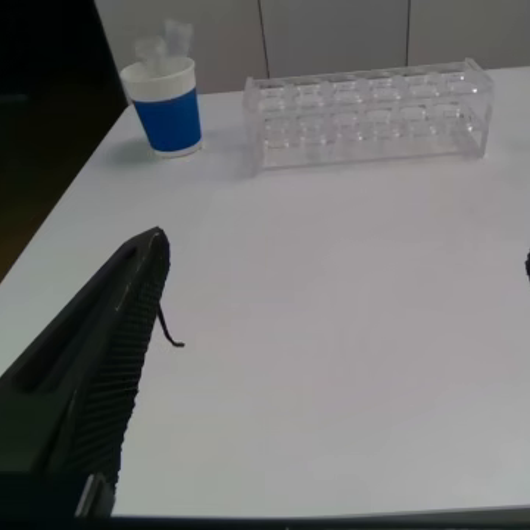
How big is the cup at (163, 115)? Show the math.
Actual size ≈ 8.7 cm
Edges: (158, 77), (170, 157)
Apparent size = √((170 − 158)² + (157 − 77)²) = 81 px
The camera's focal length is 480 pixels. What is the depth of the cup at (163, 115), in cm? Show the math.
Depth = focal length × actual size / apparent size = 480 × 8.7 / 81 = 51.6 cm
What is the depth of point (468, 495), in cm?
23.3
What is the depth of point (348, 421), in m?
0.269
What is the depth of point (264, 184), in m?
0.472
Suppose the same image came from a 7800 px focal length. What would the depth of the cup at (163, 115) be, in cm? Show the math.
Depth = focal length × actual size / apparent size = 7800 × 8.7 / 81 = 837.8 cm
